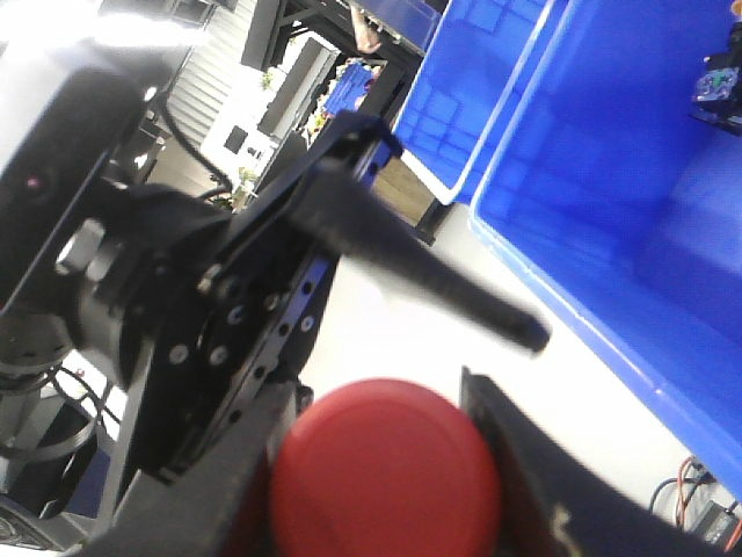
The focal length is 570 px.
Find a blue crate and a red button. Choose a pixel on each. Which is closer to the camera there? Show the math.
Blue crate: pixel (609, 196), depth: about 49.4 cm
Red button: pixel (385, 472), depth: about 8.8 cm
Comparison: 8.8 < 49.4
Closer to the camera: red button
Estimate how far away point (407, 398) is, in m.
0.093
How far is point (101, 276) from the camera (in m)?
0.173
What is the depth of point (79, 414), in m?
0.413
